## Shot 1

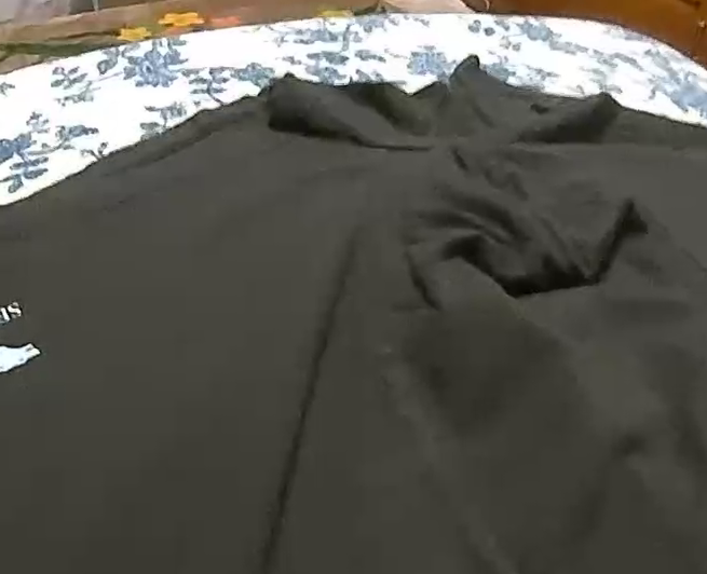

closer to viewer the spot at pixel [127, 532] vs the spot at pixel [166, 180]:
The spot at pixel [127, 532].
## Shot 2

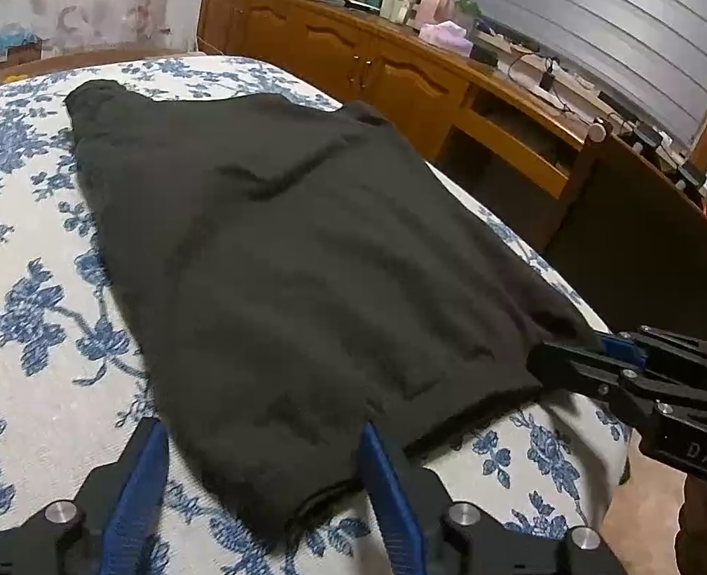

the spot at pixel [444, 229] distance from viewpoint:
0.243 m.
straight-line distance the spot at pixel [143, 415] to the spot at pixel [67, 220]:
0.107 m.
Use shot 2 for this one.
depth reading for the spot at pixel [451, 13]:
1.363 m.
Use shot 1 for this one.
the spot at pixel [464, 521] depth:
0.124 m.
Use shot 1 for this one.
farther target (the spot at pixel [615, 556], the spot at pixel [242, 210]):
The spot at pixel [242, 210].
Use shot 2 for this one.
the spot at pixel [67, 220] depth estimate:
0.164 m.
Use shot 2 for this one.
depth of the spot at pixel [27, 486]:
0.086 m.
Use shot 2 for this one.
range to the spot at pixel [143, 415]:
0.118 m.
